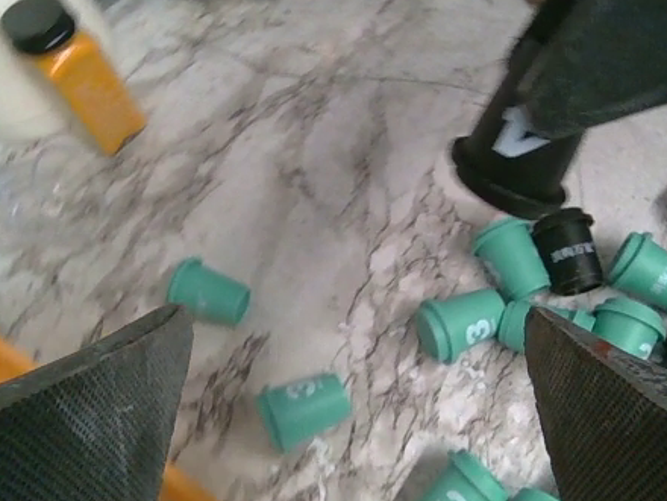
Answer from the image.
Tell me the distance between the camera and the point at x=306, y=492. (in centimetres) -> About 29.5 centimeters
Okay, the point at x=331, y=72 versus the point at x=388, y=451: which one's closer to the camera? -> The point at x=388, y=451
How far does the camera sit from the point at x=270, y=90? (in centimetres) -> About 44.8 centimeters
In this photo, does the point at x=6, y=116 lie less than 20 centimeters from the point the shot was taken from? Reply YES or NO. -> NO
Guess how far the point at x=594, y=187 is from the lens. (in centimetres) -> About 35.7 centimeters
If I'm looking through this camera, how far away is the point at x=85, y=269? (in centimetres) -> About 39.4 centimeters
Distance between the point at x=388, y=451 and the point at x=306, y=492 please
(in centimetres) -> About 4.6 centimeters
